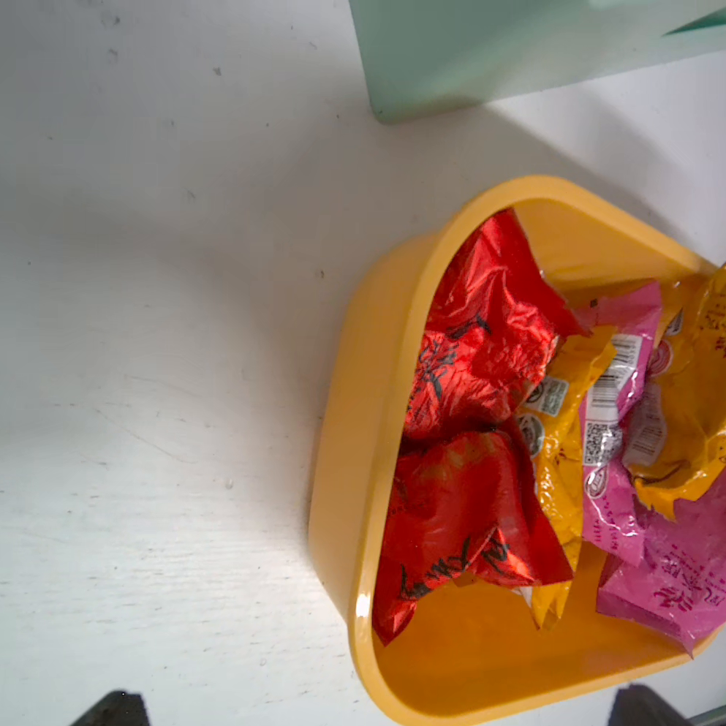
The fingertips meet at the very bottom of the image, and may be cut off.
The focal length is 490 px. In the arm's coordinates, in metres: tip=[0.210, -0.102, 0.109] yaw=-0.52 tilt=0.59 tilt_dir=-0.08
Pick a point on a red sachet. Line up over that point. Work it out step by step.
Red sachet: at (500, 318)
Going straight down, the gripper lands at: (241, 525)
Gap right in the image ≈ 0.074 m
Gap up in the image ≈ 0.069 m
Image right, in the arm's axes = (cos(yaw), sin(yaw)) = (cos(-0.52), sin(-0.52)) = (0.868, -0.497)
Image up, in the arm's axes = (-sin(yaw), cos(yaw)) = (0.497, 0.868)
Move = gap right × image right + gap up × image up = 0.074 × (0.868, -0.497) + 0.069 × (0.497, 0.868) = (0.099, 0.023) m
New position = tip + move = (0.210, -0.102) + (0.099, 0.023) = (0.309, -0.079) m
Length of the move = √(0.099² + 0.023²) = 0.102 m
Lined up before the move (within 0.02 m)? 0.102 ≥ 0.02, so no
